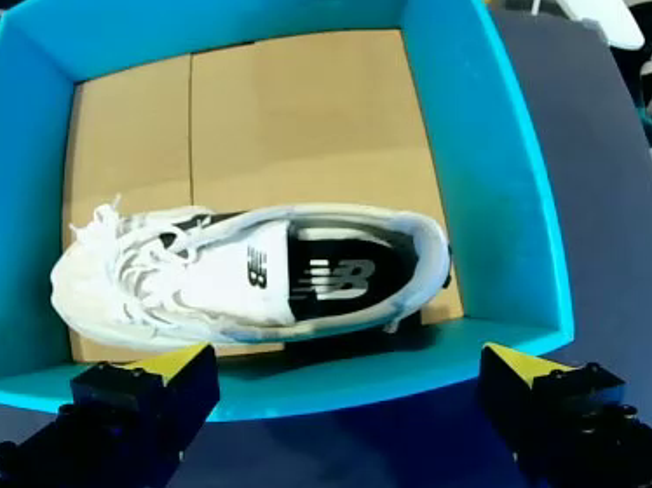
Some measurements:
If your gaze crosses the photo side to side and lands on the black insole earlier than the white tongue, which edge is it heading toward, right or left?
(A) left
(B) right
(A) left
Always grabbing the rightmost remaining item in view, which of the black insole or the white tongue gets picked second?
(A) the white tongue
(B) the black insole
(A) the white tongue
